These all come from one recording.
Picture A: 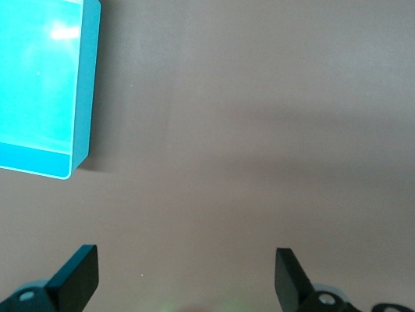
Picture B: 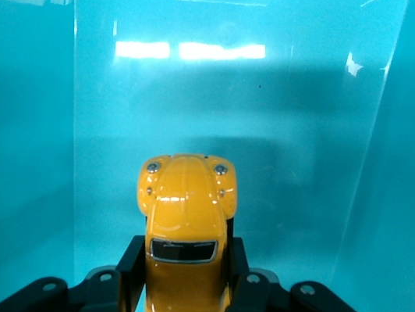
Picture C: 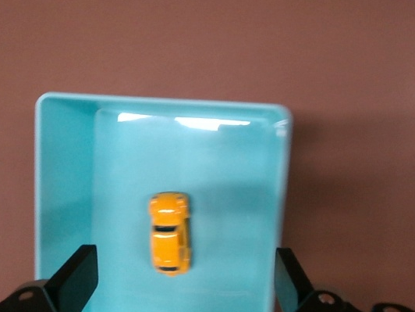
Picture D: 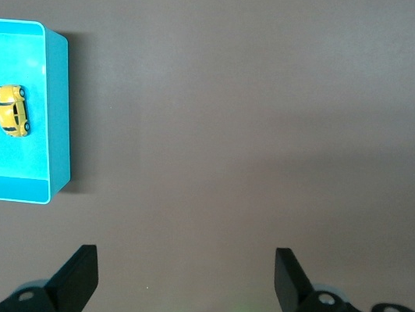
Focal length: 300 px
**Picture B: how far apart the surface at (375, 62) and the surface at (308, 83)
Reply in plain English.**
~4.5 cm

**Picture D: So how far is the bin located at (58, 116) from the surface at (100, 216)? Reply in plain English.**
They're about 23.7 cm apart.

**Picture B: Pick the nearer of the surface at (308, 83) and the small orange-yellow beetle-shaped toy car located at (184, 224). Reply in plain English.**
The small orange-yellow beetle-shaped toy car located at (184, 224).

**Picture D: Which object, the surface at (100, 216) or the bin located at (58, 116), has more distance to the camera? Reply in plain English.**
Probably the surface at (100, 216).

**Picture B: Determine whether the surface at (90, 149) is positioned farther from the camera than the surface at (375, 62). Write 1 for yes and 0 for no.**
1

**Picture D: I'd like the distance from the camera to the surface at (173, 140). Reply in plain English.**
Somewhere near 63.2 cm.

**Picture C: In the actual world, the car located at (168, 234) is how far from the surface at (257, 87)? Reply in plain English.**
They're about 20.4 cm apart.

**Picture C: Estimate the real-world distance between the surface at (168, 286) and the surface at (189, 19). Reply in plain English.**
Roughly 34.3 cm in a straight line.

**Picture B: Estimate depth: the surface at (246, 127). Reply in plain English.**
The depth is 21.8 cm.

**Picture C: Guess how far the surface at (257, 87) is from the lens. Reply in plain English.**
Around 36.7 cm.

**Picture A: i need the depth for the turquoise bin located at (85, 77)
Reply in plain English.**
Close to 52.6 cm.

